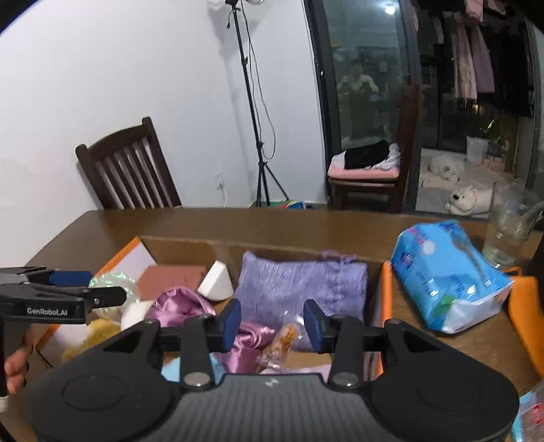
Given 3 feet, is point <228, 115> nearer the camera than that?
Nope

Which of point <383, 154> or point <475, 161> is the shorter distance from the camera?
point <383, 154>

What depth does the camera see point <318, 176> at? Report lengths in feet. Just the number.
5.5

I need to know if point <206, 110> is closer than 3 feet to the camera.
Nope

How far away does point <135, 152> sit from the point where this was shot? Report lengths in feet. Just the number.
2.8

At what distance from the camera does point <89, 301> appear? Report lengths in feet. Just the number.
0.5

